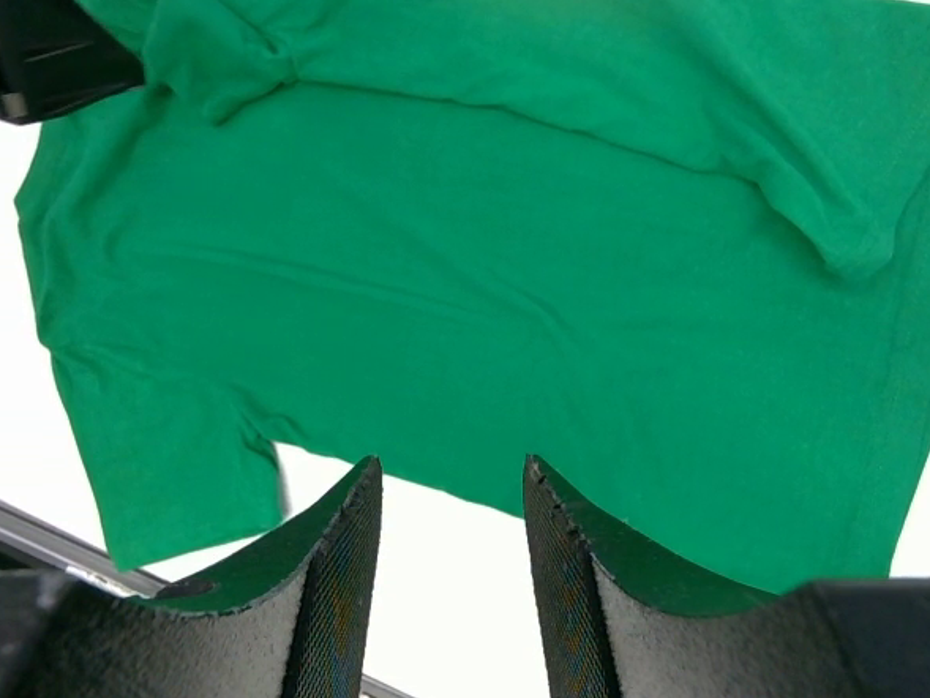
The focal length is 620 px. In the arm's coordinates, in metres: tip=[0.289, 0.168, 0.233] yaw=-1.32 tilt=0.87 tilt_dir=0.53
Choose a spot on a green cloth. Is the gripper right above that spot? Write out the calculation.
Green cloth: at (624, 236)
Spot straight below the gripper: (578, 391)
Error right in the picture ≈ 0.025 m
Error up in the picture ≈ 0.085 m
Picture right, in the arm's axes = (cos(yaw), sin(yaw)) = (cos(-1.32), sin(-1.32)) = (0.248, -0.969)
Picture up, in the arm's axes = (-sin(yaw), cos(yaw)) = (0.969, 0.248)
Move = error right · picture right + error up · picture up = 0.025 · (0.248, -0.969) + 0.085 · (0.969, 0.248) = (0.089, -0.003) m
Goal = tip + move = (0.289, 0.168) + (0.089, -0.003) = (0.378, 0.165) m
Distance to move = √(0.089² + (-0.003)²) = 0.089 m
Lined up (within 0.02 m)? 0.089 ≥ 0.02, so no
